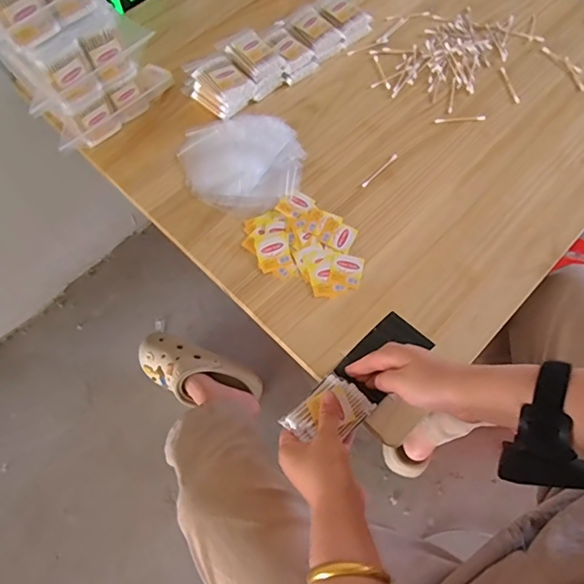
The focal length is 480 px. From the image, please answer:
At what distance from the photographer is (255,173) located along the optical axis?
65.1 cm

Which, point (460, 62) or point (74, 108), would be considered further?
point (460, 62)

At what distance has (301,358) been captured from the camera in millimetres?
559

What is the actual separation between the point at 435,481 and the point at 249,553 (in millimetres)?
579

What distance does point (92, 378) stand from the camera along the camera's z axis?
1071 millimetres

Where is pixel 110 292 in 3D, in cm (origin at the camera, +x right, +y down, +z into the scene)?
(-43.1, 0.1, 113.6)

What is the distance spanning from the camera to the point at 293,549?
0.472m

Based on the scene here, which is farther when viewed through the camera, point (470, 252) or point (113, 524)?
point (113, 524)

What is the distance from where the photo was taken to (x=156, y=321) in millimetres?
1106

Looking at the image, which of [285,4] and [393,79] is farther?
[285,4]

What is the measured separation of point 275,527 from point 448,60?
2.247 feet

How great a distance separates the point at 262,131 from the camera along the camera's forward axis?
0.670 metres

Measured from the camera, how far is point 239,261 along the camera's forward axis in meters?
0.607

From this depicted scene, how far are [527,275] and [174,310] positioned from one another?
0.794 m

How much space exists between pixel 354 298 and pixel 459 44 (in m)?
0.447

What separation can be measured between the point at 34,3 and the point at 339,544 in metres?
0.623

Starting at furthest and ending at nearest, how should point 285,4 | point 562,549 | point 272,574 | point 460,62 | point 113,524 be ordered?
point 113,524 → point 285,4 → point 460,62 → point 272,574 → point 562,549

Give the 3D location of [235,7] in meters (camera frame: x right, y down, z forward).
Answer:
(-0.097, -0.489, 0.820)

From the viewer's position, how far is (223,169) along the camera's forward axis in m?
0.650

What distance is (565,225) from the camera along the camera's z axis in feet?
2.020

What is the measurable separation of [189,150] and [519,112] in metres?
0.477

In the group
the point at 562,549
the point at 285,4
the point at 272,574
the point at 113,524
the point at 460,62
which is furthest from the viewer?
the point at 113,524

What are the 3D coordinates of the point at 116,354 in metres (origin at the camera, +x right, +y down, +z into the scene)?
(-0.398, 0.141, 1.090)
